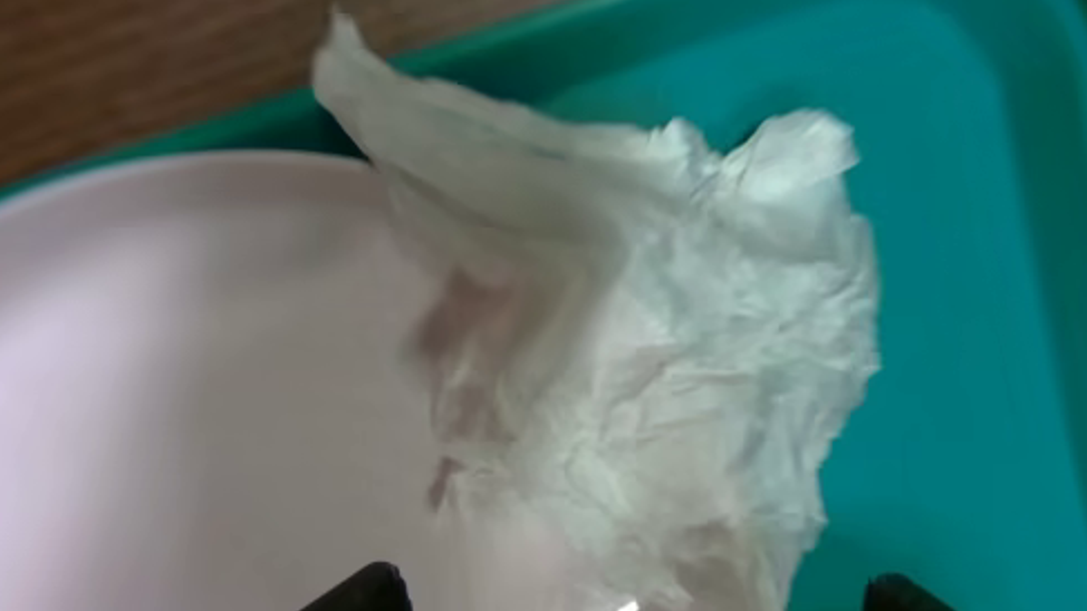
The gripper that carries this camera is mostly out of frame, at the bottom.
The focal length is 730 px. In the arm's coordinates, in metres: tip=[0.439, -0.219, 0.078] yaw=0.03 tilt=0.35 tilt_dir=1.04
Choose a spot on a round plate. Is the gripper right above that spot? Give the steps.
Round plate: pixel (181, 453)
Where the gripper would land: (587, 483)
Error right in the image ≈ -0.079 m
Error up in the image ≈ 0.003 m
Image right, in the arm's axes = (cos(yaw), sin(yaw)) = (cos(0.03), sin(0.03)) = (1.000, 0.030)
Image up, in the arm's axes = (-sin(yaw), cos(yaw)) = (-0.030, 1.000)
Move = error right × image right + error up × image up = -0.079 × (1.000, 0.030) + 0.003 × (-0.030, 1.000) = (-0.079, 0.001) m
New position = tip + move = (0.439, -0.219) + (-0.079, 0.001) = (0.360, -0.218) m
Length of the move = √((-0.079)² + 0.001²) = 0.079 m
Lined up (within 0.02 m)? 0.079 ≥ 0.02, so no
